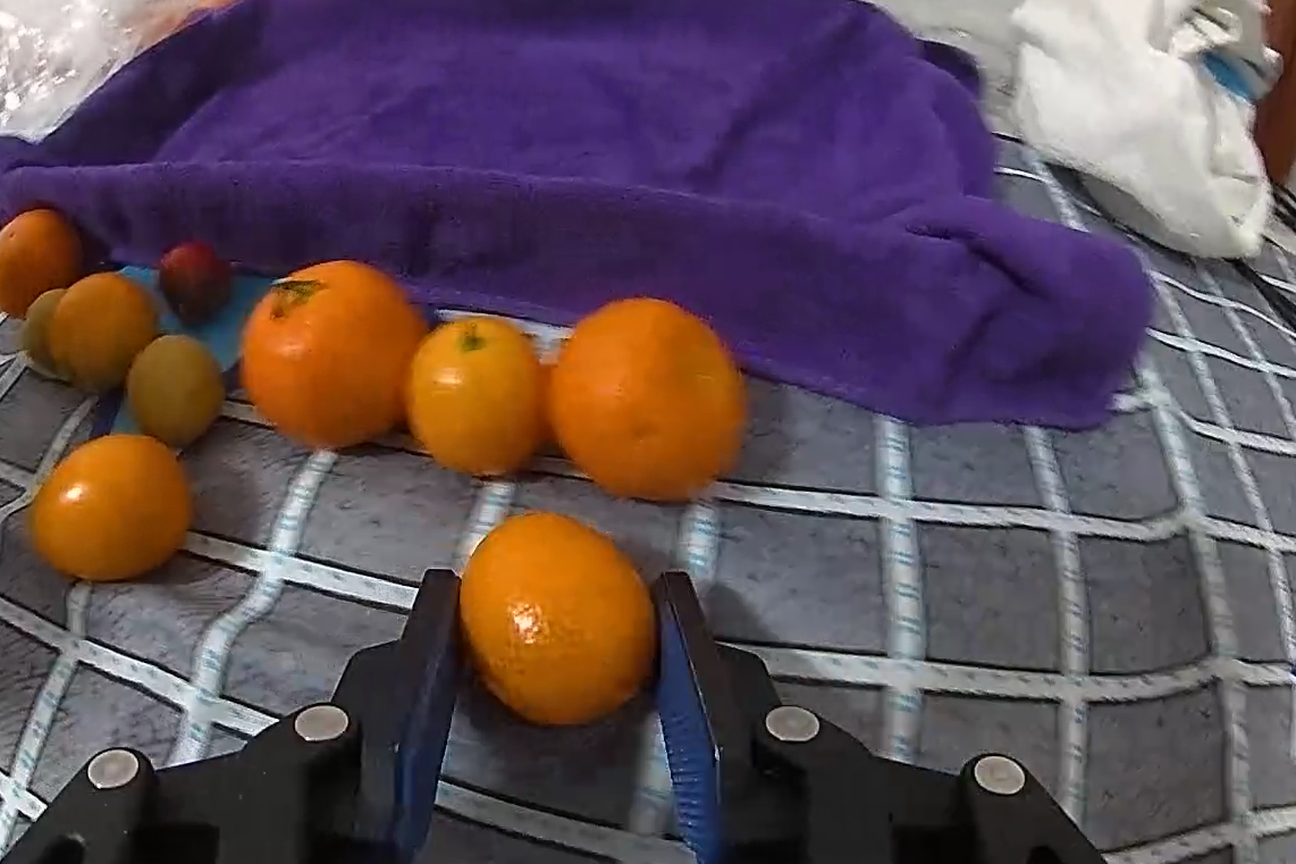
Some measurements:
The grey checked cloth at [1100, 606] and the purple towel at [552, 145]: distance?
Answer: 21.4 cm.
Width of the orange at [557, 617] please.
Answer: 2.9 cm.
What distance is the purple towel from the camera at?
Answer: 23.0 cm.
How far into the scene is the orange at [557, 617], counting from the camera?
Answer: 10.0 cm.
